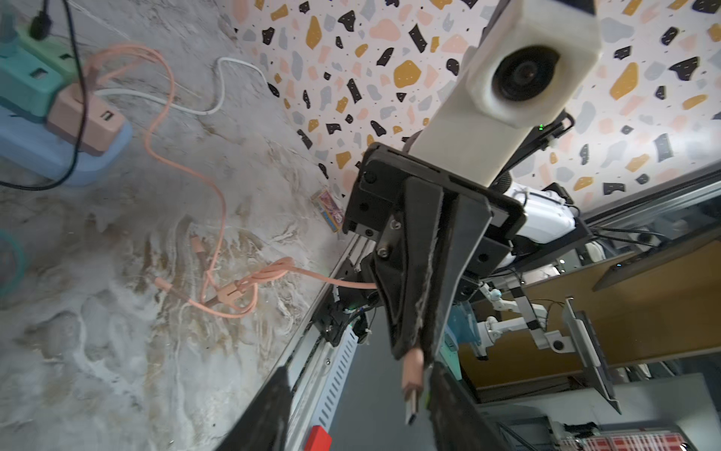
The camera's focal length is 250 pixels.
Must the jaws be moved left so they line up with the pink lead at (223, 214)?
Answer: yes
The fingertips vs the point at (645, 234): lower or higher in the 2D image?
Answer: lower
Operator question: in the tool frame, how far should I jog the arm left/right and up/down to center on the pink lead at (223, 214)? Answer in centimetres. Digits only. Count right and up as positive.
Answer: (-19.8, -5.7)
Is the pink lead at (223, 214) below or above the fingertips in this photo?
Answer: above
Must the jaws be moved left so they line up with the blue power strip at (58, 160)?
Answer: yes
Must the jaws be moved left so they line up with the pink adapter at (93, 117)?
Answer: yes
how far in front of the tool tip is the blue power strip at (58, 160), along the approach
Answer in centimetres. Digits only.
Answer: 17.1
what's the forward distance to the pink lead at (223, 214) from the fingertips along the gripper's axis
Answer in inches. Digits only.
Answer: 11.4
